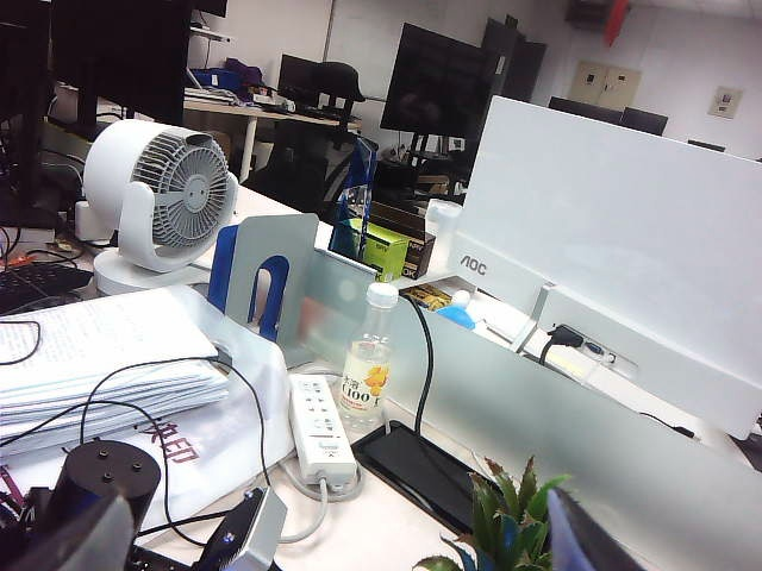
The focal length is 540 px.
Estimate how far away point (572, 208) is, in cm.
80.8
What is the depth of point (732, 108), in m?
5.976
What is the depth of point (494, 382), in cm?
72.5
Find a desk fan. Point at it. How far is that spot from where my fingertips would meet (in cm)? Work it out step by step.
Where the fingertips would meet: pixel (337, 494), depth ~ 9.6 cm
Desk fan: pixel (160, 184), depth ~ 83.3 cm
Ahead = object depth - fingertip depth = 83.3 - 9.6 = 73.7 cm
Right of the fingertips ~ -34.0 cm
Down from the fingertips ~ -18.9 cm
Total distance = sqrt(ahead**2 + right**2 + down**2) = sqrt(73.7**2 + (-34.0)**2 + (-18.9)**2) = 83.3 cm
